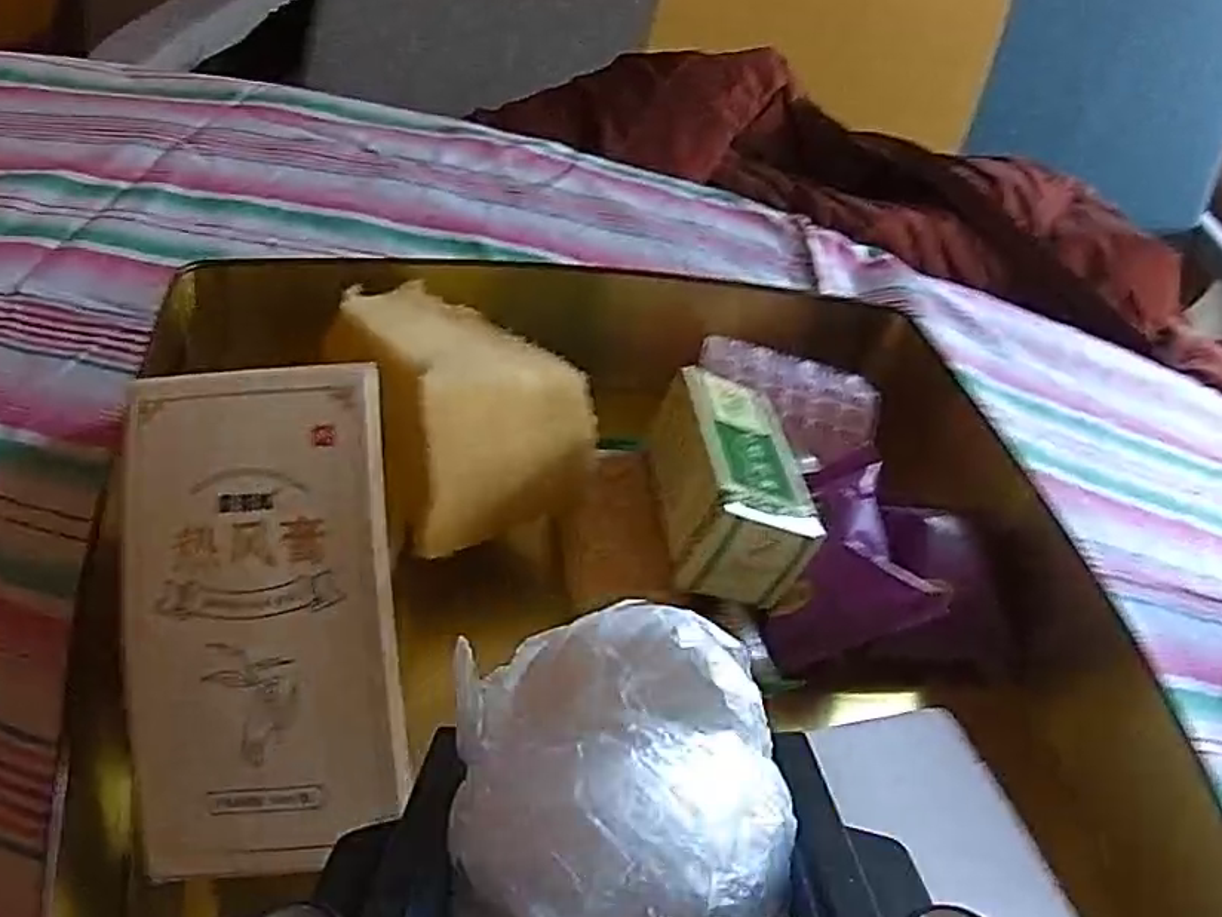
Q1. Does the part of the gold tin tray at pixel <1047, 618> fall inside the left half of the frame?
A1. no

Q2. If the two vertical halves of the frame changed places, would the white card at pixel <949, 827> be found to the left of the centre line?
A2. yes

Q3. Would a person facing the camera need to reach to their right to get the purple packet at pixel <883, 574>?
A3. no

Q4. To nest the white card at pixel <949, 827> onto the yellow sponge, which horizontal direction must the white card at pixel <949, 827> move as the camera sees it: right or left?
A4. left

